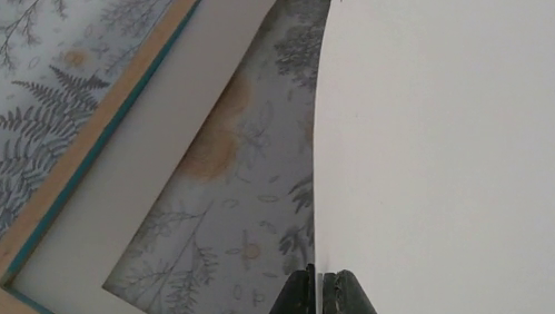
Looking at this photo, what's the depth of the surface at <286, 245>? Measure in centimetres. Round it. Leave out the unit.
31
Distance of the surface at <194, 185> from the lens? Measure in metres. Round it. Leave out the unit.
0.33
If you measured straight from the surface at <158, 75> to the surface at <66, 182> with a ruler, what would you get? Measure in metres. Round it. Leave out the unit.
0.09
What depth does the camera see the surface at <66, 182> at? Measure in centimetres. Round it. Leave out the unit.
31
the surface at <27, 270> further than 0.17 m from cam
yes
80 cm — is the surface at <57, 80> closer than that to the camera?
yes
